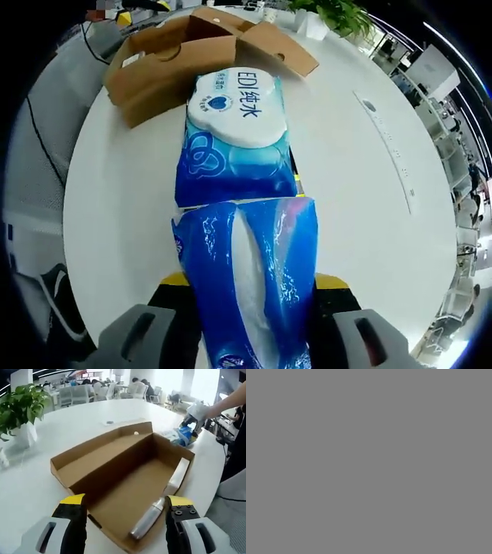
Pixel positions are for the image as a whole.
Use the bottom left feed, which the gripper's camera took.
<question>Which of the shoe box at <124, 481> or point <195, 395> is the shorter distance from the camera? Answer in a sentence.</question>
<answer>I'd say the shoe box at <124, 481>.</answer>
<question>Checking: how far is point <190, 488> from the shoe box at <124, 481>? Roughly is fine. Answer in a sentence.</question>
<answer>They're about 8 in apart.</answer>
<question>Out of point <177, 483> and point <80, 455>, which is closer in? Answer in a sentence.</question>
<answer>Point <177, 483> is closest.</answer>
